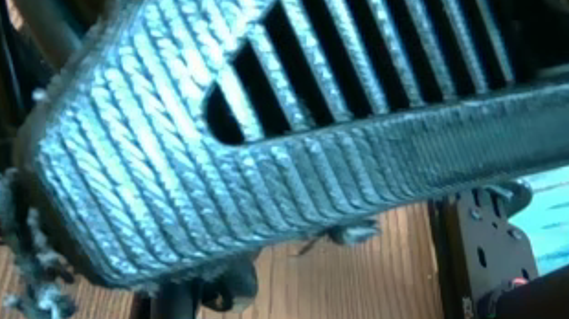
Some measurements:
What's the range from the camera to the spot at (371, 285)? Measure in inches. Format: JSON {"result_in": 15.4}
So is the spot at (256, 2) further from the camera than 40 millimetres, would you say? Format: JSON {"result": true}
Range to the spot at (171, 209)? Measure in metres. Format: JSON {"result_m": 0.058}
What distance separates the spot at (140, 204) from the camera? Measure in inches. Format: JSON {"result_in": 2.3}
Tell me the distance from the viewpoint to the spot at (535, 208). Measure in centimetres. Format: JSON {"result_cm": 50.2}
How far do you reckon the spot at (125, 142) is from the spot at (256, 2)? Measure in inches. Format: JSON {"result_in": 0.7}
